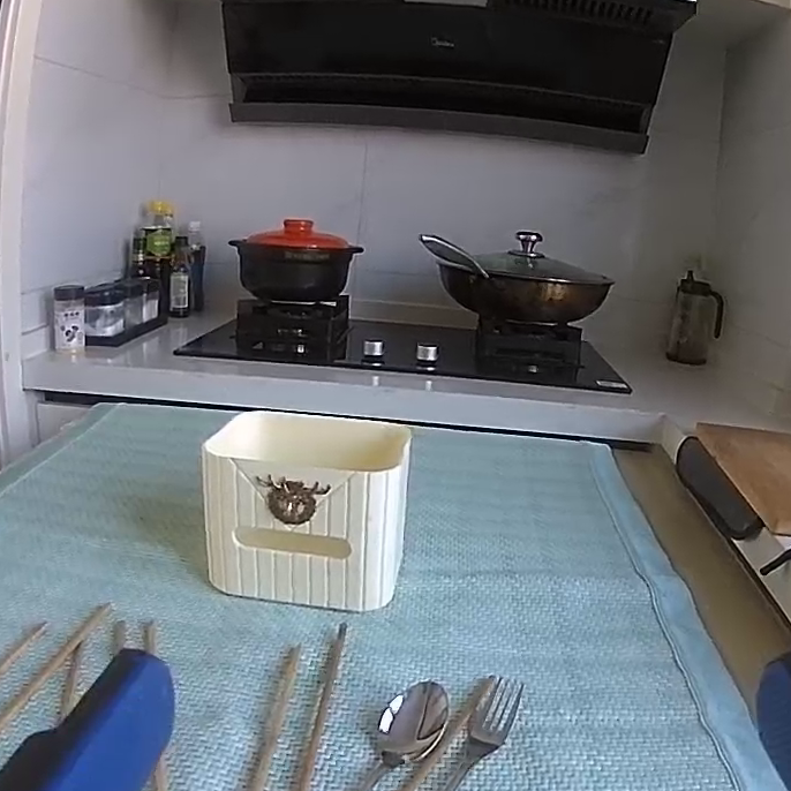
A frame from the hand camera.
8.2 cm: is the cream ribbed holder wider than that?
Yes
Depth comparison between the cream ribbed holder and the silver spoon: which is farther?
The cream ribbed holder
